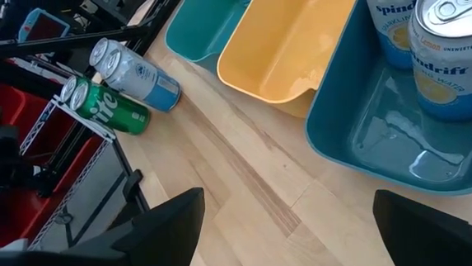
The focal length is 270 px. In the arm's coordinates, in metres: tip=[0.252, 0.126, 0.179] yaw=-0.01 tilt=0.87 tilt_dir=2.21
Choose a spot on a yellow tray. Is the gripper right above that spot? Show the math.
Yellow tray: at (275, 57)
Going straight down, the gripper lands at: (387, 216)
Error right in the image ~ -0.124 m
Error up in the image ~ 0.229 m
Image right, in the arm's axes = (cos(yaw), sin(yaw)) = (cos(-0.01), sin(-0.01)) = (1.000, -0.010)
Image up, in the arm's axes = (-sin(yaw), cos(yaw)) = (0.010, 1.000)
Move = error right * image right + error up * image up = -0.124 * (1.000, -0.010) + 0.229 * (0.010, 1.000) = (-0.122, 0.230) m
Goal = tip + move = (0.252, 0.126) + (-0.122, 0.230) = (0.130, 0.356) m
Distance to move = sqrt((-0.122)**2 + 0.230**2) = 0.260 m
Lined up (within 0.02 m)? 0.260 >= 0.02, so no
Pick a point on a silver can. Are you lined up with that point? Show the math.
Silver can: at (130, 74)
Going straight down, the gripper lands at: (387, 216)
Error right in the image ~ -0.329 m
Error up in the image ~ 0.221 m
Image right, in the arm's axes = (cos(yaw), sin(yaw)) = (cos(-0.01), sin(-0.01)) = (1.000, -0.010)
Image up, in the arm's axes = (-sin(yaw), cos(yaw)) = (0.010, 1.000)
Move = error right * image right + error up * image up = -0.329 * (1.000, -0.010) + 0.221 * (0.010, 1.000) = (-0.327, 0.224) m
Goal = tip + move = (0.252, 0.126) + (-0.327, 0.224) = (-0.075, 0.350) m
Distance to move = sqrt((-0.327)**2 + 0.224**2) = 0.396 m
Lined up (within 0.02 m)? 0.396 >= 0.02, so no
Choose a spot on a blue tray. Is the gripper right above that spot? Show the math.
Blue tray: at (371, 129)
Going straight down, the gripper lands at: (387, 216)
Error right in the image ~ -0.006 m
Error up in the image ~ 0.092 m
Image right, in the arm's axes = (cos(yaw), sin(yaw)) = (cos(-0.01), sin(-0.01)) = (1.000, -0.010)
Image up, in the arm's axes = (-sin(yaw), cos(yaw)) = (0.010, 1.000)
Move = error right * image right + error up * image up = -0.006 * (1.000, -0.010) + 0.092 * (0.010, 1.000) = (-0.005, 0.092) m
Goal = tip + move = (0.252, 0.126) + (-0.005, 0.092) = (0.247, 0.218) m
Distance to move = sqrt((-0.005)**2 + 0.092**2) = 0.092 m
Lined up (within 0.02 m)? 0.092 >= 0.02, so no
